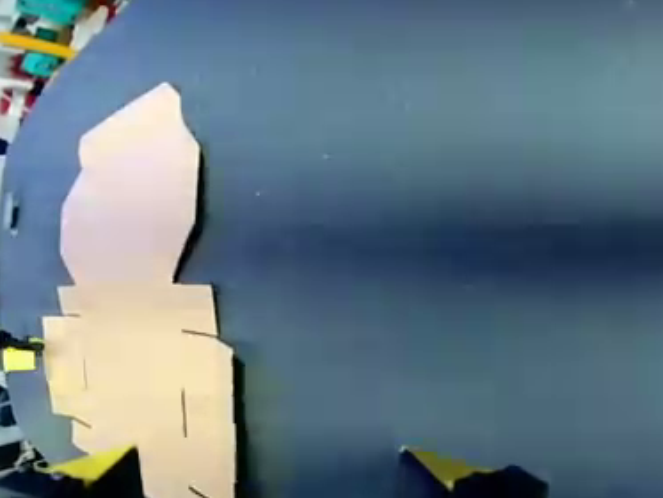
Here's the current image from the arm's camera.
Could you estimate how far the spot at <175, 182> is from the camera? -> I'd estimate 27.9 cm.
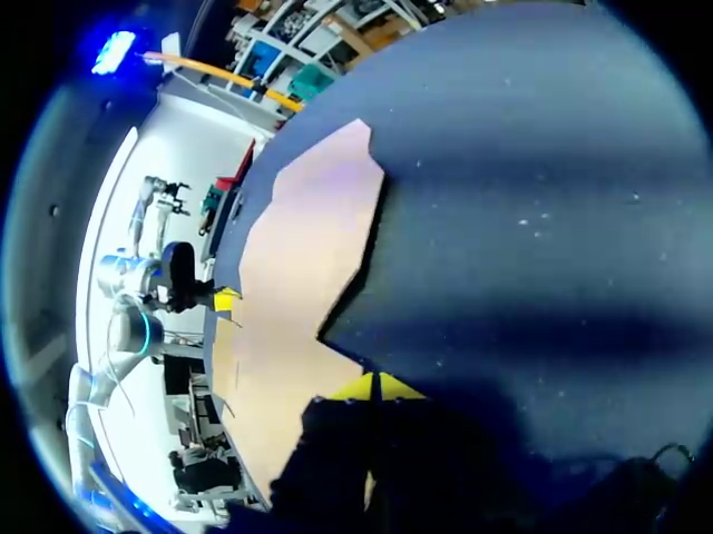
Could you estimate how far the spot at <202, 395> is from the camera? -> I'd estimate 188.2 cm.
